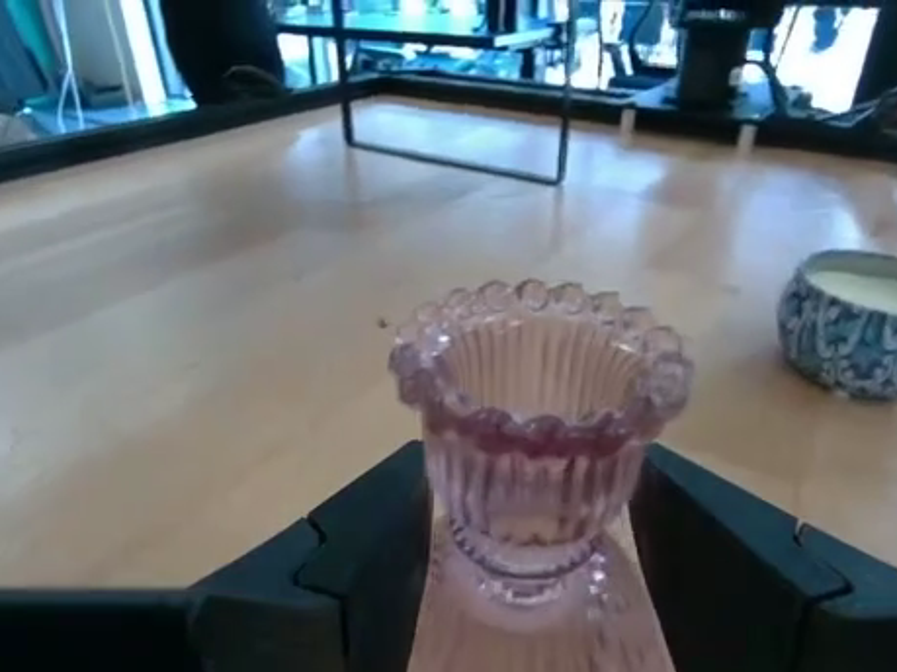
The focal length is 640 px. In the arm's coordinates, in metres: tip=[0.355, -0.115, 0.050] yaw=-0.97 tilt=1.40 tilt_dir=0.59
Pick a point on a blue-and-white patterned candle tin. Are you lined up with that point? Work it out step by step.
Blue-and-white patterned candle tin: pixel (876, 325)
Where the gripper would land if it went straight down: (501, 670)
Error right in the picture ≈ 0.125 m
Error up in the picture ≈ 0.100 m
Picture right, in the arm's axes = (cos(yaw), sin(yaw)) = (cos(-0.97), sin(-0.97)) = (0.565, -0.825)
Picture up, in the arm's axes = (-sin(yaw), cos(yaw)) = (0.825, 0.565)
Move = error right × picture right + error up × picture up = 0.125 × (0.565, -0.825) + 0.100 × (0.825, 0.565) = (0.153, -0.047) m
New position = tip + move = (0.355, -0.115) + (0.153, -0.047) = (0.508, -0.162) m
Distance to move = √(0.153² + (-0.047)²) = 0.160 m
Lined up (within 0.02 m)? 0.160 ≥ 0.02, so no
